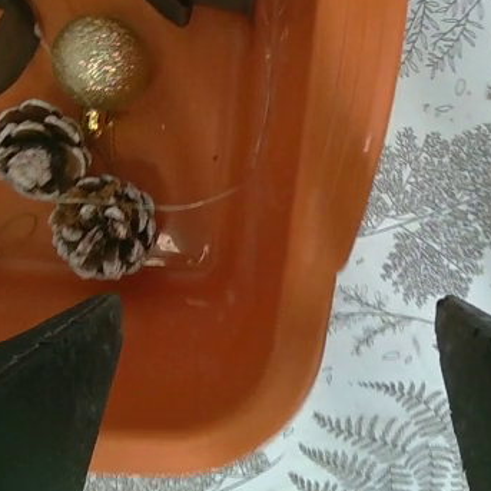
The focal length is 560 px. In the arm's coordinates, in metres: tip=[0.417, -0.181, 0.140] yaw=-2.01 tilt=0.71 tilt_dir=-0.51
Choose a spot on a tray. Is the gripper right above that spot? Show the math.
Tray: at (244, 291)
Where the gripper would land: (272, 284)
Error right in the picture ≈ -0.009 m
Error up in the picture ≈ -0.016 m
Picture right, in the arm's axes = (cos(yaw), sin(yaw)) = (cos(-2.01), sin(-2.01)) = (-0.425, -0.905)
Picture up, in the arm's axes = (-sin(yaw), cos(yaw)) = (0.905, -0.425)
Move = error right * picture right + error up * picture up = -0.009 * (-0.425, -0.905) + (-0.016) * (0.905, -0.425) = (-0.011, 0.015) m
Target = tip + move = (0.417, -0.181) + (-0.011, 0.015) = (0.406, -0.166) m
Distance to move = sqrt((-0.011)^2 + 0.015^2) = 0.019 m
Lined up (within 0.02 m)? 0.019 < 0.02, so yes
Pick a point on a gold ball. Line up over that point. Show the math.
Gold ball: at (100, 60)
Where the gripper would land: (272, 284)
Error right in the picture ≈ -0.064 m
Error up in the picture ≈ 0.073 m
Picture right, in the arm's axes = (cos(yaw), sin(yaw)) = (cos(-2.01), sin(-2.01)) = (-0.425, -0.905)
Picture up, in the arm's axes = (-sin(yaw), cos(yaw)) = (0.905, -0.425)
Move = error right * picture right + error up * picture up = -0.064 * (-0.425, -0.905) + 0.073 * (0.905, -0.425) = (0.093, 0.027) m
Target = tip + move = (0.417, -0.181) + (0.093, 0.027) = (0.510, -0.154) m
Distance to move = sqrt(0.093^2 + 0.027^2) = 0.097 m
Lined up already (within 0.02 m)? 0.097 >= 0.02, so no
